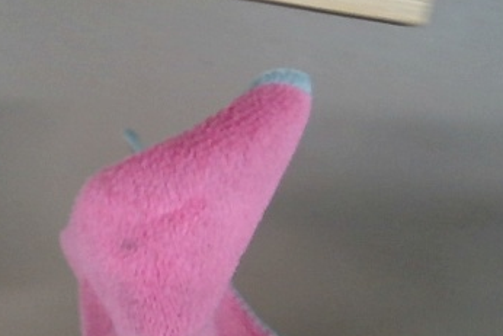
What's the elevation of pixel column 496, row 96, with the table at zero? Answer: 0.000 m
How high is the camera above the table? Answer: 0.481 m
